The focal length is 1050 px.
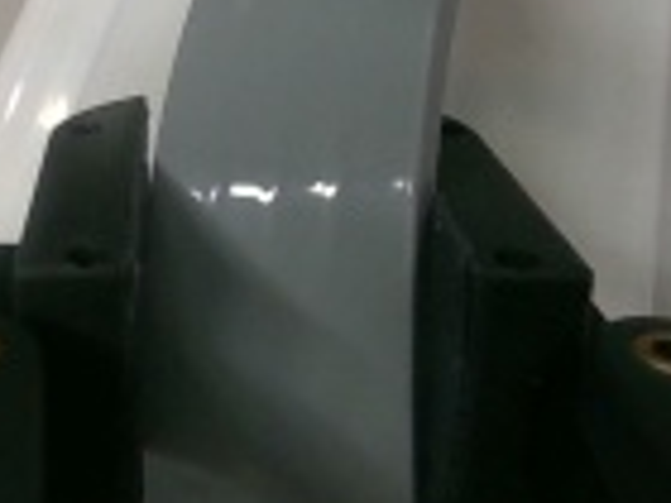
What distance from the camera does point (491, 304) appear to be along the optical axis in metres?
0.073

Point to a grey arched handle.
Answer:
[337, 74]

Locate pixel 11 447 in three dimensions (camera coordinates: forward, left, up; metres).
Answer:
(0.059, 0.019, -0.011)

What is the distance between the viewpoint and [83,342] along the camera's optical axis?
0.072 metres

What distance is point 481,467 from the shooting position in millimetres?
77

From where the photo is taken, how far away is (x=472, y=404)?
75 millimetres

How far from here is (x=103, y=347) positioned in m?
0.072

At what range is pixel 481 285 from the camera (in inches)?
2.85

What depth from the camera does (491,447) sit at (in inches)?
3.03

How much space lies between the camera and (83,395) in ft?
0.239
